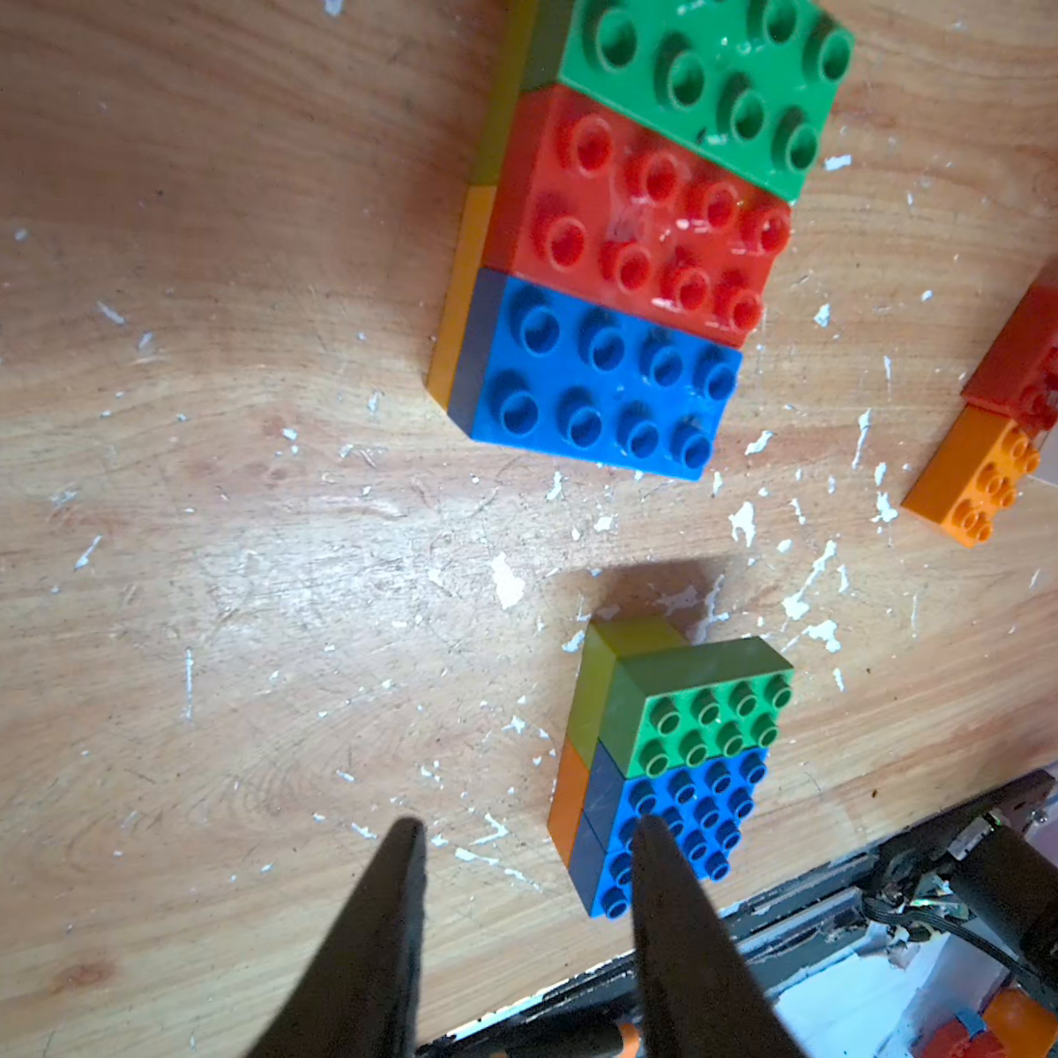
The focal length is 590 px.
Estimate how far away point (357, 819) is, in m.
0.205
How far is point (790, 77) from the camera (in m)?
0.123
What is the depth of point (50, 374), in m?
0.124
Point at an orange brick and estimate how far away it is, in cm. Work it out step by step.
Position in the image: (968, 482)
Endpoints: (937, 451), (1014, 501)
Size in the image = sqrt((1014 - 937)^2 + (501 - 451)^2) = 92 px
Actual size: about 3.7 cm
Depth = focal length * actual size / size in the image = 590 * 3.7 / 92 = 23.7 cm
